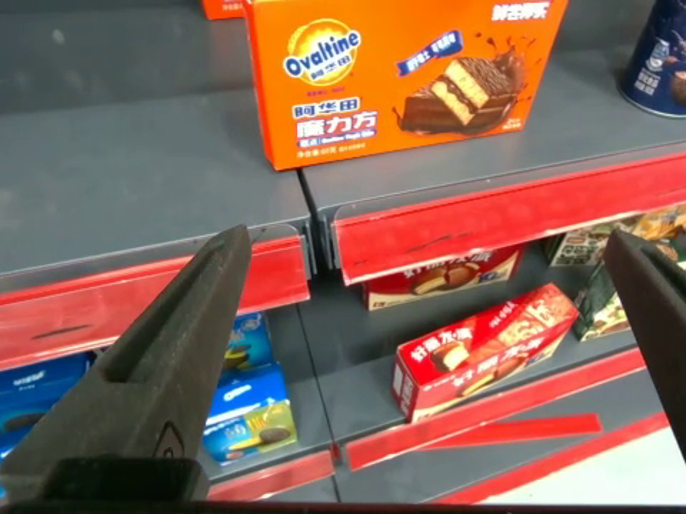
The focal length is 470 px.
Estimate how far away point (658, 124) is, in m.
0.33
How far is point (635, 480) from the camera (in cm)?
103.6
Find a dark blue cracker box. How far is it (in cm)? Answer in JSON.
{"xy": [249, 429], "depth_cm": 49.2}
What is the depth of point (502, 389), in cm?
61.8
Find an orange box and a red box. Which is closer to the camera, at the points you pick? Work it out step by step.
Orange box: at (389, 76), depth ≈ 25.2 cm
Red box: at (472, 354), depth ≈ 53.6 cm
Compare the depths: 25.2 < 53.6
Closer to the camera: orange box
